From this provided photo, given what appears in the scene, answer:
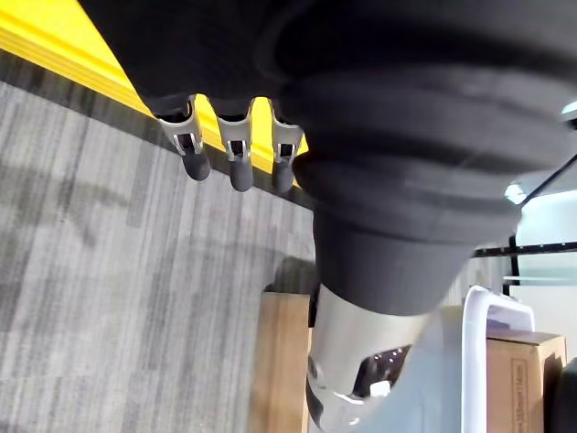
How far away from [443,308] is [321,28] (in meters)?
0.478

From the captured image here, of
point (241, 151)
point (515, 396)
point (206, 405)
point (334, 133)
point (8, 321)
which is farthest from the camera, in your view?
point (206, 405)

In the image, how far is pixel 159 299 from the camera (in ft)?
1.937

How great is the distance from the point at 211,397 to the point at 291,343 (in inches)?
8.90

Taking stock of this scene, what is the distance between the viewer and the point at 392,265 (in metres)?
0.061

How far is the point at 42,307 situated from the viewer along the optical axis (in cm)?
47.0

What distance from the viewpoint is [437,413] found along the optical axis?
39.3 cm

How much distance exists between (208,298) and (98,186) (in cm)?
33.1

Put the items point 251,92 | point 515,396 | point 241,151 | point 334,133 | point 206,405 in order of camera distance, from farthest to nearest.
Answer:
1. point 206,405
2. point 515,396
3. point 241,151
4. point 251,92
5. point 334,133

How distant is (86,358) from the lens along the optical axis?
49.7 centimetres

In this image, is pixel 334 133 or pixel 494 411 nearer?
pixel 334 133

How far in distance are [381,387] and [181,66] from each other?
104 millimetres

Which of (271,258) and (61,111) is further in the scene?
(271,258)

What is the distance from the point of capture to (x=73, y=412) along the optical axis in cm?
47.0

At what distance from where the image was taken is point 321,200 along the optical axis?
0.064 meters

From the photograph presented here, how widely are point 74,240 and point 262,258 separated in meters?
0.416

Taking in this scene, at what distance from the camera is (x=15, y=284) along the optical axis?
453 mm

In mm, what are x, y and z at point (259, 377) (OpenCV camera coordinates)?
(-76, 415, 702)

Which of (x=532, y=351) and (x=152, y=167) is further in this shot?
(x=152, y=167)

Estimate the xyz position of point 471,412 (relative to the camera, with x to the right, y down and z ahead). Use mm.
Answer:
(247, 264, 358)

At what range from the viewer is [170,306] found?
1.977ft

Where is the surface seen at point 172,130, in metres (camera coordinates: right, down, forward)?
(-0.058, -0.043, 0.141)
